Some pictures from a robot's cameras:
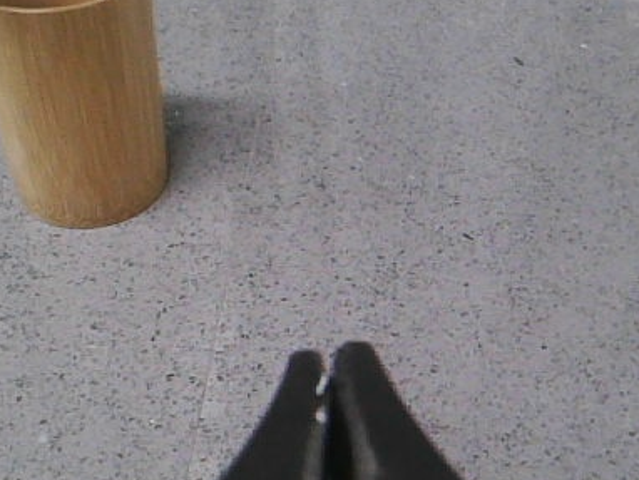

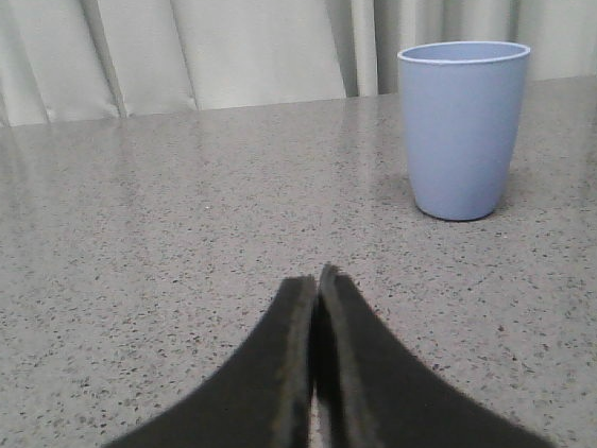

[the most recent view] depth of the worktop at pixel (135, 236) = 0.356 metres
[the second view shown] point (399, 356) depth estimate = 0.084 metres
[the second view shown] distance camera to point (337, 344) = 0.089 metres
